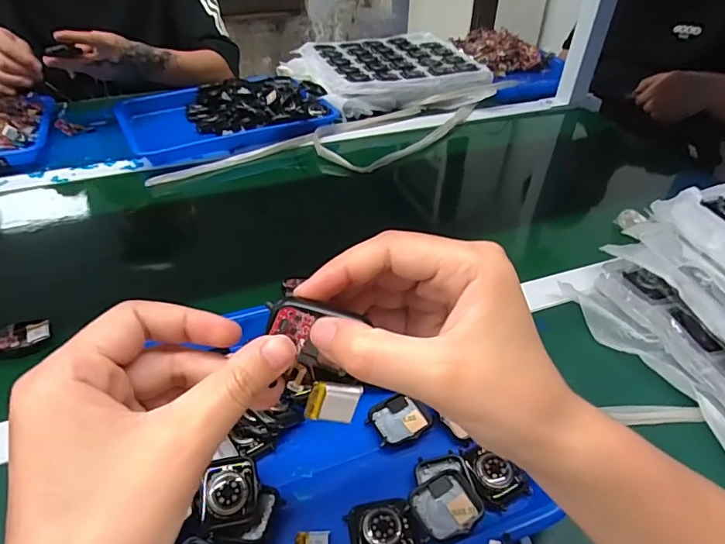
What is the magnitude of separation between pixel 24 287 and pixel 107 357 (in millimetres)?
1852

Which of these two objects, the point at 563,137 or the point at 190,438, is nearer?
the point at 190,438

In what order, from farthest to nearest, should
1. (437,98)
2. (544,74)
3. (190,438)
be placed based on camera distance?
(544,74), (437,98), (190,438)

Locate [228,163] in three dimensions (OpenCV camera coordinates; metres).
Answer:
(-0.198, -0.160, 0.701)

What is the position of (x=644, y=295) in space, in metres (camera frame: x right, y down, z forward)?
(0.268, 0.022, 0.453)

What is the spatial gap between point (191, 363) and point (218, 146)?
1.980 feet

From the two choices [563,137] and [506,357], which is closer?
[506,357]

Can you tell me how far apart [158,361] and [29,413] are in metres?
0.05

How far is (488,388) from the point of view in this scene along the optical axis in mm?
173

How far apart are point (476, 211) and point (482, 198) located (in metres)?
0.06

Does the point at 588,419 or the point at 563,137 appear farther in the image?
the point at 563,137

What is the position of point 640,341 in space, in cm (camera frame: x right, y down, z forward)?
(25.5, 6.4, 43.8)

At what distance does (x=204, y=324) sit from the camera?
187 mm

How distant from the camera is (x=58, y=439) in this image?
14.3cm

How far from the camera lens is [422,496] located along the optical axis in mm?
313

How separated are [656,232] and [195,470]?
45.0 cm

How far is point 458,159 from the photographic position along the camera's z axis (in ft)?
5.87

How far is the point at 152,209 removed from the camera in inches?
41.58

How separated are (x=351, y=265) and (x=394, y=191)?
6.981 feet

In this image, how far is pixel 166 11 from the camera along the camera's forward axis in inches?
38.13

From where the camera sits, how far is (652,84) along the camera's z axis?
0.79m

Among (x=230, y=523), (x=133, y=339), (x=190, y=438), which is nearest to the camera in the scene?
(x=190, y=438)

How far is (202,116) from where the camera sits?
792mm
